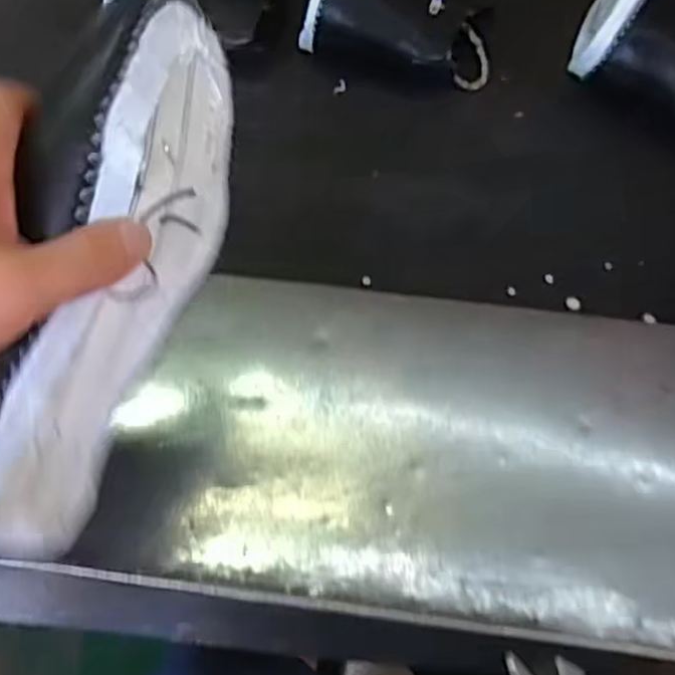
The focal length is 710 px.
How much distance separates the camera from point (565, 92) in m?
0.69

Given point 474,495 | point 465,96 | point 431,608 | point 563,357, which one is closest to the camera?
point 431,608

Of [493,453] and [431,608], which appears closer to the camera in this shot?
[431,608]

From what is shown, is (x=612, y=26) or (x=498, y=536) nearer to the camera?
(x=498, y=536)

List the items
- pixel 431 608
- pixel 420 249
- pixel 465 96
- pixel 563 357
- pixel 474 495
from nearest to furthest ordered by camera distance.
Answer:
pixel 431 608
pixel 474 495
pixel 563 357
pixel 420 249
pixel 465 96

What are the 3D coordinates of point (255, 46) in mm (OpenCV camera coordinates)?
(-80, -267, 688)

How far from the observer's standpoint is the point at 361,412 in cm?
45.7

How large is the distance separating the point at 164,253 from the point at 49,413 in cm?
8.6

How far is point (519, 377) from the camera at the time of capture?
1.557 feet

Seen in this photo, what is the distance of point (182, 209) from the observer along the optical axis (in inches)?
12.40

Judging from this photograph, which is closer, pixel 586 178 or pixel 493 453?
pixel 493 453

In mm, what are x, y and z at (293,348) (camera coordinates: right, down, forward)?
(-31, 9, 479)

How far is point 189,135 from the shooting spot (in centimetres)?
31.6

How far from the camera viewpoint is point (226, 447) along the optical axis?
439 millimetres

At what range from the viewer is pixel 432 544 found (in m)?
0.41

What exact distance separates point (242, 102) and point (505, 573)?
46.0 centimetres

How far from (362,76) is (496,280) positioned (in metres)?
0.25

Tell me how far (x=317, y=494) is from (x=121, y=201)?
0.724 ft

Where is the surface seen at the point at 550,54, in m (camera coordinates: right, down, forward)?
(0.194, -0.259, 0.725)

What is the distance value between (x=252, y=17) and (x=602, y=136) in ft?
1.08

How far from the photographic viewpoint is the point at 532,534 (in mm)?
423

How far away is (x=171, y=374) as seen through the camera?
0.46 meters

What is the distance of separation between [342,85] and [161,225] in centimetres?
43.1
